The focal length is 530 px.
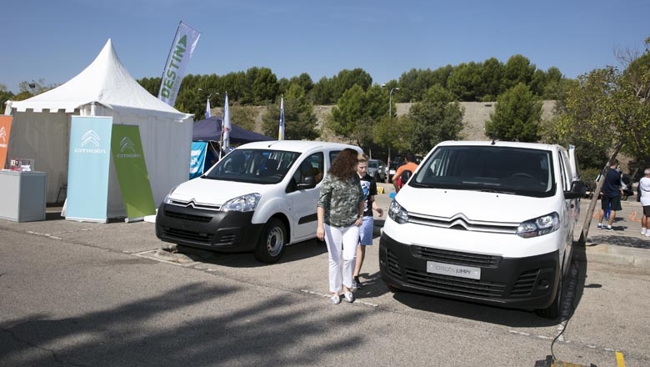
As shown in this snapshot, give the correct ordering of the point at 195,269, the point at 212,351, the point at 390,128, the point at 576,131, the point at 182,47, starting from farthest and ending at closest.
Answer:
the point at 390,128 → the point at 182,47 → the point at 576,131 → the point at 195,269 → the point at 212,351

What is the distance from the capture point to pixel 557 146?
6.75m

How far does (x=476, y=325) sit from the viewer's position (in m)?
5.30

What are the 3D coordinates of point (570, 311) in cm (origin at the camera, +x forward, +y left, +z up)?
(585, -271, -141)

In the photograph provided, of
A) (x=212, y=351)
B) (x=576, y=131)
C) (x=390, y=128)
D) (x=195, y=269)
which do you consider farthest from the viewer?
(x=390, y=128)

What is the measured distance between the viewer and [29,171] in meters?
10.7

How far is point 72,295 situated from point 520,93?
53.9 metres

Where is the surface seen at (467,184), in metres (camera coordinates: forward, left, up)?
(5.93, -1.60, -0.01)

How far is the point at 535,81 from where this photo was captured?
3099 inches

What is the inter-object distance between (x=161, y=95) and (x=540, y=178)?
12.7 metres

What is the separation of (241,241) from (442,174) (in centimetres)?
280

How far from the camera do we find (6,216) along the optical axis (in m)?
10.7

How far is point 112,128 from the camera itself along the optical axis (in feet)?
35.4

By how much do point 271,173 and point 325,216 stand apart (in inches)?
102

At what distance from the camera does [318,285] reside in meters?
6.63

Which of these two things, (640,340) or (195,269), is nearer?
(640,340)

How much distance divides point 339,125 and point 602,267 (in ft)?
179

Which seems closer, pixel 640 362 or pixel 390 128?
pixel 640 362

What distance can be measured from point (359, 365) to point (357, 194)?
2.04m

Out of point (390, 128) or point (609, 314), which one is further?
point (390, 128)

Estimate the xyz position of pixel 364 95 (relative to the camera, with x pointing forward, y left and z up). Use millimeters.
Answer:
(62173, -4638, 10278)

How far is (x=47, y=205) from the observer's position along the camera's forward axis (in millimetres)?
13397

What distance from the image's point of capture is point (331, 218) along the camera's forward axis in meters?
5.73
